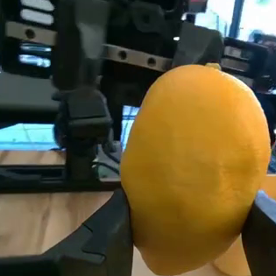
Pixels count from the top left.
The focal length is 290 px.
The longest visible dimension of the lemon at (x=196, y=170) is 3 inches.
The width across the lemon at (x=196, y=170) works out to 2 inches.
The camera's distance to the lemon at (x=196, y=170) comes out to 3 inches.
